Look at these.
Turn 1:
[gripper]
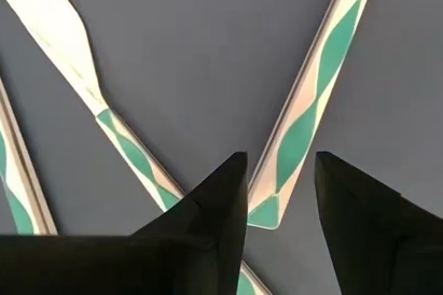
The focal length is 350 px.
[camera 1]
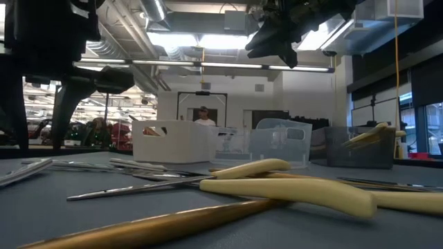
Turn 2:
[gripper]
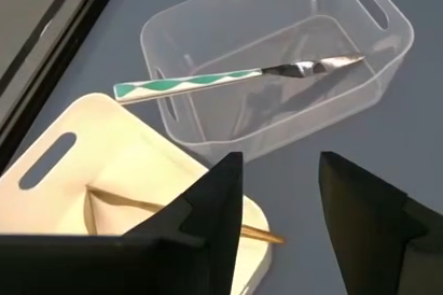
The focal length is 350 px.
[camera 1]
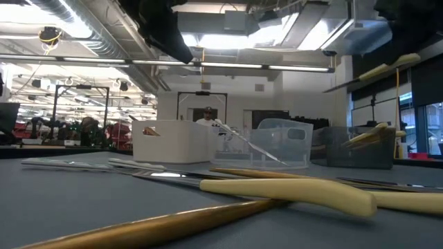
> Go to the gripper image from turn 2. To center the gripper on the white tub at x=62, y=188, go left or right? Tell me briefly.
Left, judging by the image.
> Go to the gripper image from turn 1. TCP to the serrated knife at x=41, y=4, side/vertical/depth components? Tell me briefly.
Roughly 8.4 cm to the left, 4.7 cm up and 3.2 cm forward.
